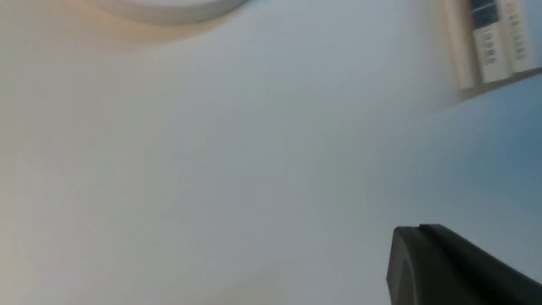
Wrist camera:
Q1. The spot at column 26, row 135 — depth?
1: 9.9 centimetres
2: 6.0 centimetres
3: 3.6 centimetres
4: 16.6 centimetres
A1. 4

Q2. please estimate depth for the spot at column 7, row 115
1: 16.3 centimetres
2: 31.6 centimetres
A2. 1

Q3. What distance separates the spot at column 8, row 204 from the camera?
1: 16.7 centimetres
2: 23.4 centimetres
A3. 1

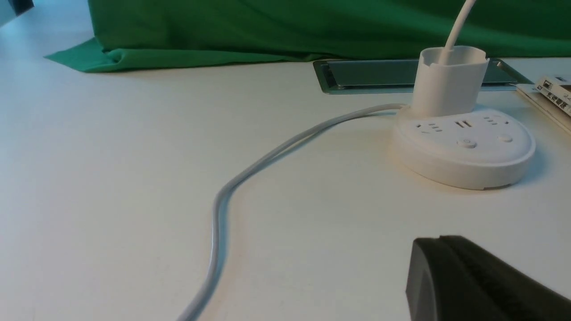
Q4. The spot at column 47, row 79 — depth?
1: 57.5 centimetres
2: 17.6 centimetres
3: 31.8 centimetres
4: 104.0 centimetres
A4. 1

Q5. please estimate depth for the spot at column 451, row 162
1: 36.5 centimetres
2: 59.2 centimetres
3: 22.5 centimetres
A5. 1

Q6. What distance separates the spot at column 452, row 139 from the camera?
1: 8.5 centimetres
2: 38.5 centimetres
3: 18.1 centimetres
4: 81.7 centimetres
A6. 2

